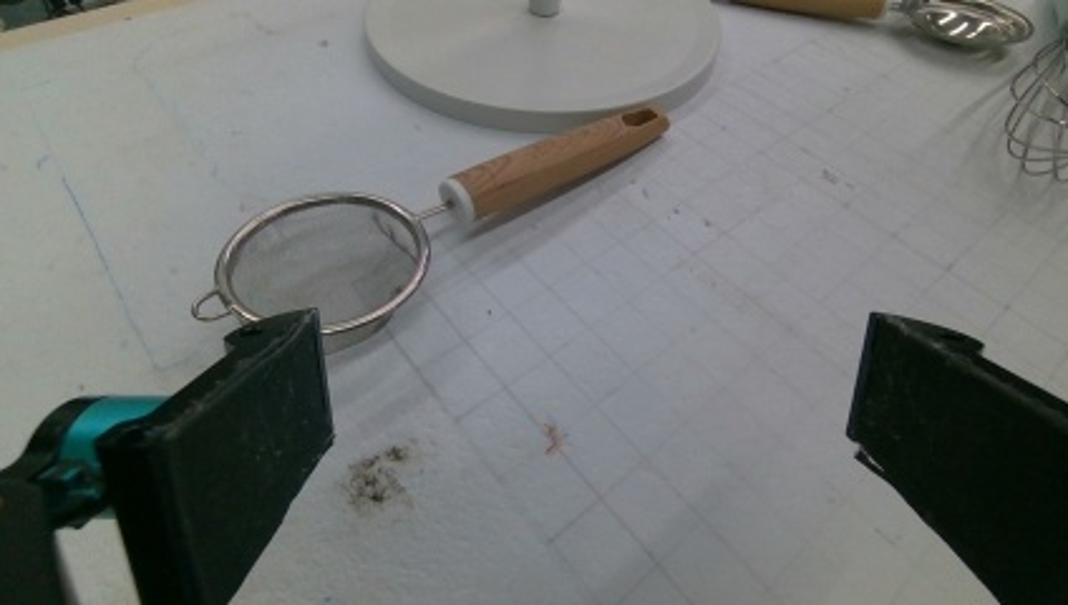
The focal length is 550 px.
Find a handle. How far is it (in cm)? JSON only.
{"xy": [542, 167], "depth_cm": 22.4}
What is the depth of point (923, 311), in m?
0.21
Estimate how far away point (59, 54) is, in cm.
30.1
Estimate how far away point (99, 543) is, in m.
0.15
